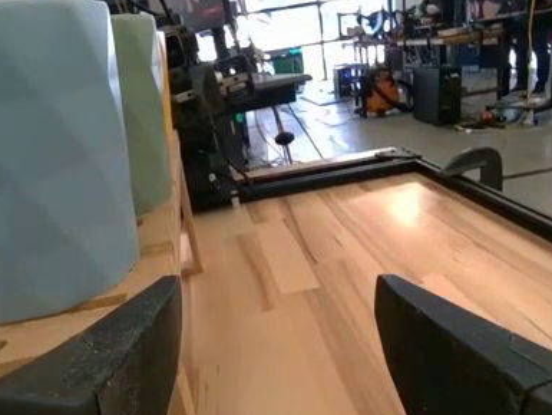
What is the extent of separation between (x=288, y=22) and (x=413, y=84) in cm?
145.5

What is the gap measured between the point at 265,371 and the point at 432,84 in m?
4.744

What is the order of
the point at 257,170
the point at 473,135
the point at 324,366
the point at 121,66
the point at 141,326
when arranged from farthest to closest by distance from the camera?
the point at 473,135
the point at 257,170
the point at 324,366
the point at 121,66
the point at 141,326

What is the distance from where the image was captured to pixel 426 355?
0.085m

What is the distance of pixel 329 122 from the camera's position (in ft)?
16.744

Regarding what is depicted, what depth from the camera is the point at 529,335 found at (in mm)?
376

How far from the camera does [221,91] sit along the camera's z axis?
60.0 centimetres

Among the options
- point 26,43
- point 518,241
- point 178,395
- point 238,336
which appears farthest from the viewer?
point 518,241

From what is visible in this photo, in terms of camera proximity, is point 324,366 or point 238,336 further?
point 238,336

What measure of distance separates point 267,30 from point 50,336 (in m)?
5.062

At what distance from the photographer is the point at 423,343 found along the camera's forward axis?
85mm

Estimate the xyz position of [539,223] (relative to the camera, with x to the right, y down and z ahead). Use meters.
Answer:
(0.290, 0.018, 0.530)

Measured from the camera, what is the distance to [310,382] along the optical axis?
35.2 cm

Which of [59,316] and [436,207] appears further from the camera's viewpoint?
[436,207]

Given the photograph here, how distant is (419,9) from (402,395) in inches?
199.76

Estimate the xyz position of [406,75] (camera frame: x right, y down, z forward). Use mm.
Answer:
(1362, -1389, 4986)

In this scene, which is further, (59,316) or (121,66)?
(121,66)

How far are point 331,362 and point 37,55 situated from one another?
314mm

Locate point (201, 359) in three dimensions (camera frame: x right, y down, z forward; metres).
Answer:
(-0.064, 0.130, 0.389)

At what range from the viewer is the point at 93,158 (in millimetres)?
154

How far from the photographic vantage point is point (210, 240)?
2.048ft

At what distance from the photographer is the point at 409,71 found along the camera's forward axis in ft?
16.096

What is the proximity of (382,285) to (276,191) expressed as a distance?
67.2 cm
